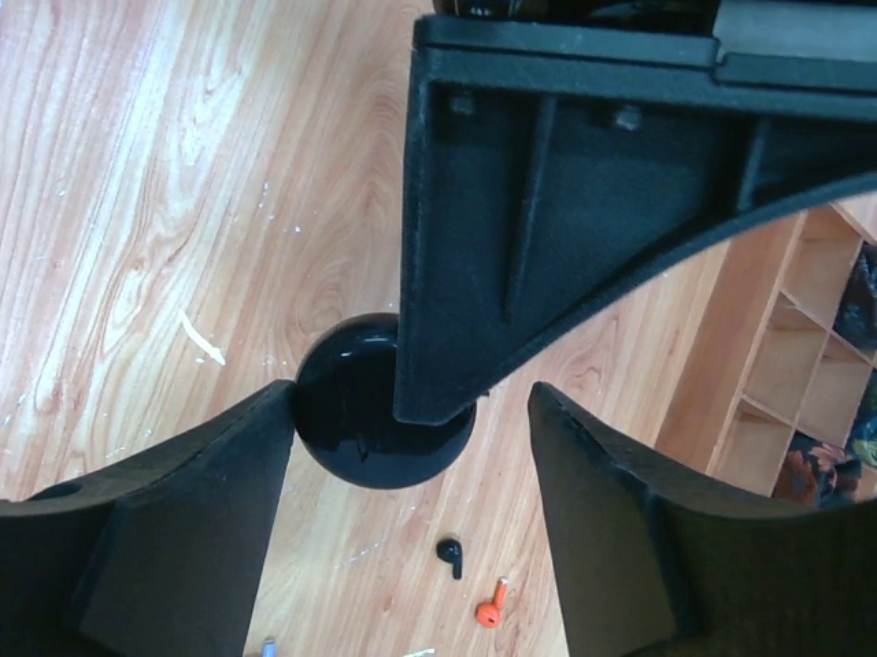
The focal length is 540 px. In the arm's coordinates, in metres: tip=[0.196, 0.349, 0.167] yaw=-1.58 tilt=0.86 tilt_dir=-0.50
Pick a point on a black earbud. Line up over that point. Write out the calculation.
Black earbud: at (448, 550)
Spot straight below the gripper: (411, 394)
Error right in the picture ≈ 0.095 m
Error up in the picture ≈ -0.149 m
Picture right, in the arm's axes = (cos(yaw), sin(yaw)) = (cos(-1.58), sin(-1.58)) = (-0.009, -1.000)
Picture up, in the arm's axes = (-sin(yaw), cos(yaw)) = (1.000, -0.009)
Move = error right × picture right + error up × picture up = 0.095 × (-0.009, -1.000) + (-0.149) × (1.000, -0.009) = (-0.150, -0.094) m
Goal = tip + move = (0.196, 0.349) + (-0.150, -0.094) = (0.046, 0.255) m
Length of the move = √((-0.150)² + (-0.094)²) = 0.177 m
Already lined up (within 0.02 m)? 0.177 ≥ 0.02, so no
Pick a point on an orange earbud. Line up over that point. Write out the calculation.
Orange earbud: at (488, 612)
Spot straight below the gripper: (411, 394)
Error right in the picture ≈ 0.127 m
Error up in the picture ≈ -0.203 m
Picture right, in the arm's axes = (cos(yaw), sin(yaw)) = (cos(-1.58), sin(-1.58)) = (-0.009, -1.000)
Picture up, in the arm's axes = (-sin(yaw), cos(yaw)) = (1.000, -0.009)
Move = error right × picture right + error up × picture up = 0.127 × (-0.009, -1.000) + (-0.203) × (1.000, -0.009) = (-0.204, -0.125) m
Goal = tip + move = (0.196, 0.349) + (-0.204, -0.125) = (-0.008, 0.224) m
Length of the move = √((-0.204)² + (-0.125)²) = 0.239 m
Already lined up (within 0.02 m)? 0.239 ≥ 0.02, so no
